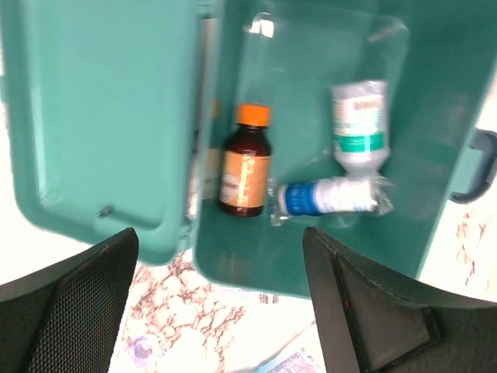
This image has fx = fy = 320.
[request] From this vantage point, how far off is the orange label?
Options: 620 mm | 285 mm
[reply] 285 mm
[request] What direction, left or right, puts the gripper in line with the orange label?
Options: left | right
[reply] right
